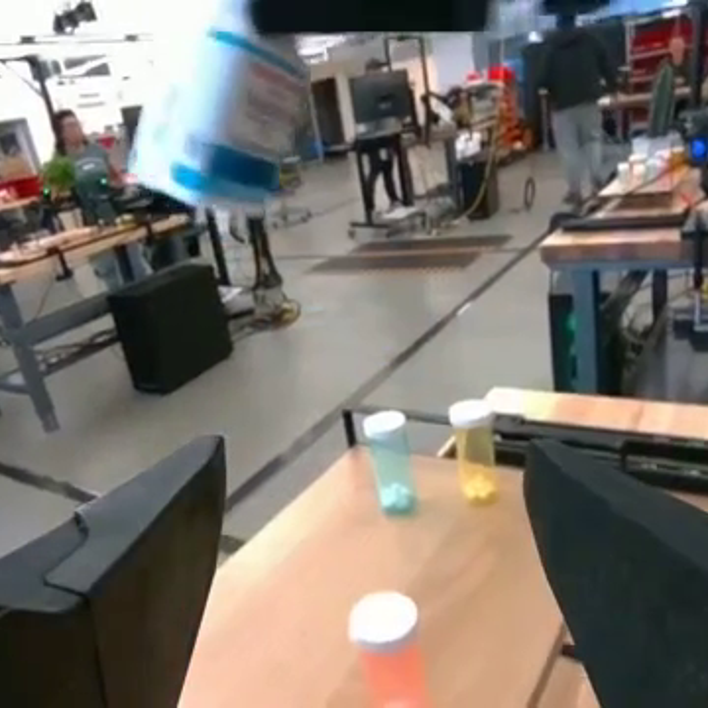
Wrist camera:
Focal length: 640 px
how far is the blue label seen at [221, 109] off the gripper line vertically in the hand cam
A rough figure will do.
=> 6 cm up
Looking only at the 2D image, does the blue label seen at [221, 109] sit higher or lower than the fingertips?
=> higher
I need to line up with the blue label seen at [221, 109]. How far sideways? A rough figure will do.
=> 5 cm left
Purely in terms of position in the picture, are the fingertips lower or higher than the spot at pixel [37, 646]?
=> higher
